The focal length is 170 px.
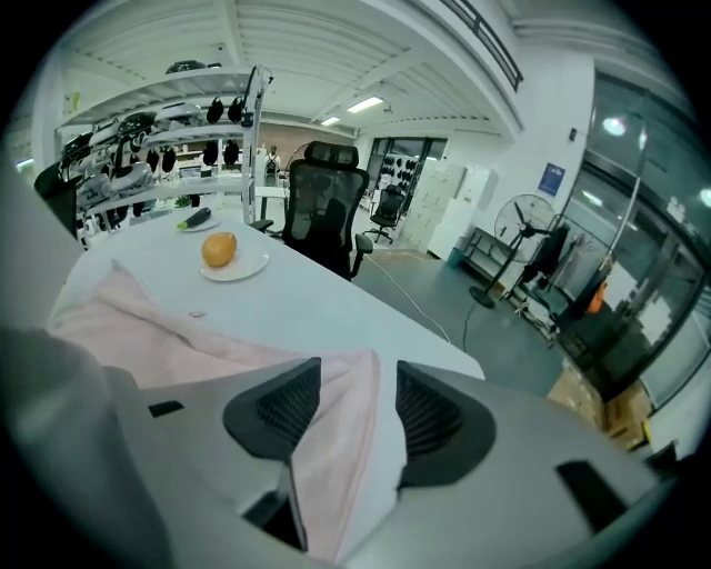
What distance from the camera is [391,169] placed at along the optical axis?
445.6 centimetres

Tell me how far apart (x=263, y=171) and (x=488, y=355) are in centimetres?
651.1

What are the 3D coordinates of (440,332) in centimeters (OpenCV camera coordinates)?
(72.1, 44.2, 133.4)

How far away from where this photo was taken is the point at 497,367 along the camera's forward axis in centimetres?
111.9

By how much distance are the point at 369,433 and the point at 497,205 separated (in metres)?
3.248

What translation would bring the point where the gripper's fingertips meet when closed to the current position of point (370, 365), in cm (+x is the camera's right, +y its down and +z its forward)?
(2.5, 6.3, 11.2)

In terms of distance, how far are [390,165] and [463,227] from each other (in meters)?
3.542

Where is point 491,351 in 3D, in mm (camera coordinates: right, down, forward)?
(1252, 651, 1249)

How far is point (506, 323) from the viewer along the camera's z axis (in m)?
1.628

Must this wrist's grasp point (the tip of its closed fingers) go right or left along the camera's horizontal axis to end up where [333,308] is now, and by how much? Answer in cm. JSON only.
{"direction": "left", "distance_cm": 3.4}

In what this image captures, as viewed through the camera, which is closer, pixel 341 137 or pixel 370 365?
pixel 370 365

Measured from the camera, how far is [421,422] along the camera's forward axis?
0.210ft

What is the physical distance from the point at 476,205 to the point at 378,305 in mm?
2832

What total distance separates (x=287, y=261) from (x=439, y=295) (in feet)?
5.963

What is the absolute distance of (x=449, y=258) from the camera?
2.566m

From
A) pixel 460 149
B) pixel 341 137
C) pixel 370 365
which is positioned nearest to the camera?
pixel 370 365

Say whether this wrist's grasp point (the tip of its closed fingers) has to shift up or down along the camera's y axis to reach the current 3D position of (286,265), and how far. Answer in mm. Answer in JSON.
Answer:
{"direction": "up", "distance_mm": 91}

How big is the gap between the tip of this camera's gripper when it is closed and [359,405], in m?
0.114

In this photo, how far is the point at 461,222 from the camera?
2318mm

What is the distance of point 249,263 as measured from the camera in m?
0.330

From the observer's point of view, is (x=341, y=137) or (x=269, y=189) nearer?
(x=269, y=189)

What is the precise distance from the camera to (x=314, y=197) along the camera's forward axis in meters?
1.007

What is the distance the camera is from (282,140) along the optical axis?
13.349 feet

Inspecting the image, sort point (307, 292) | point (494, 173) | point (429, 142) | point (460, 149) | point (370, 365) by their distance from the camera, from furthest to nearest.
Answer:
point (429, 142) → point (460, 149) → point (494, 173) → point (307, 292) → point (370, 365)

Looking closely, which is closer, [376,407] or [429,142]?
[376,407]

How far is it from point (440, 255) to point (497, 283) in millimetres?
1057

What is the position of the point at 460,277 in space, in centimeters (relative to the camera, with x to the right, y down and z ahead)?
(157.7, -7.2, 232.6)
